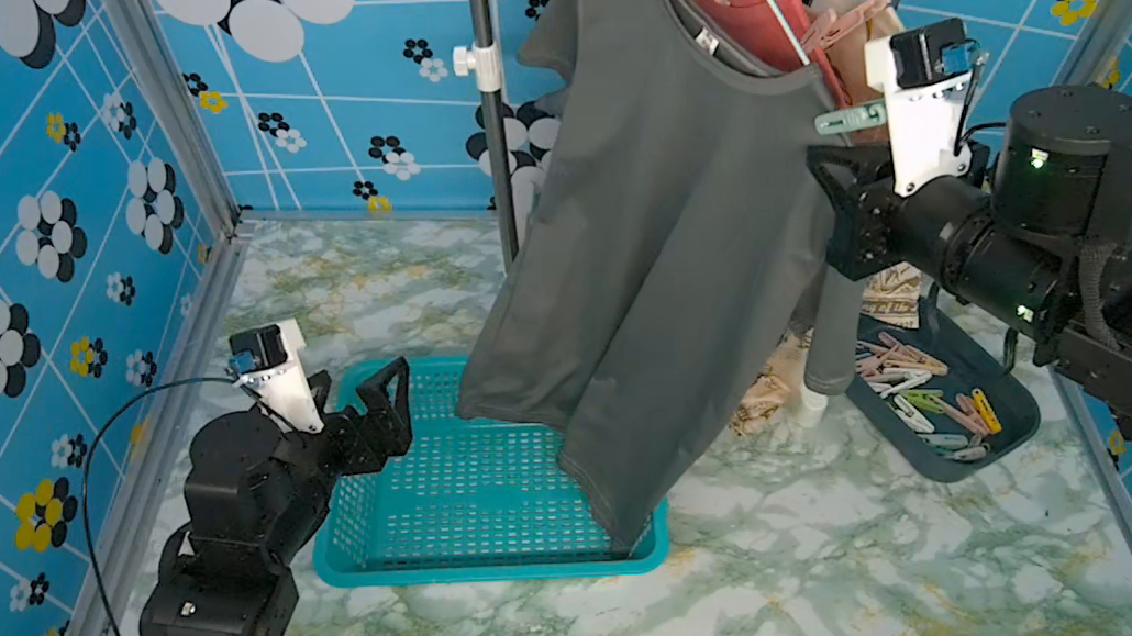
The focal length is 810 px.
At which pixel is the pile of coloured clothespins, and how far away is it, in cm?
(961, 426), 99.9 cm
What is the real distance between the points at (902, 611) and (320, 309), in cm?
81.2
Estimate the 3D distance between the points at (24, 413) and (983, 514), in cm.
104.6
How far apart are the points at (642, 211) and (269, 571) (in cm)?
43.8
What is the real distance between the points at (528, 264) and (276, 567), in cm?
43.6
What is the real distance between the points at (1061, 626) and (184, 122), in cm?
122.3
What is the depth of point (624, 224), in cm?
76.6
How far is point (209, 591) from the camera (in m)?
0.529
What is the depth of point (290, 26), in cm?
102.6
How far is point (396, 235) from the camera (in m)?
1.233
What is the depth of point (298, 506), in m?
0.596
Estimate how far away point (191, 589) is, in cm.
53.1
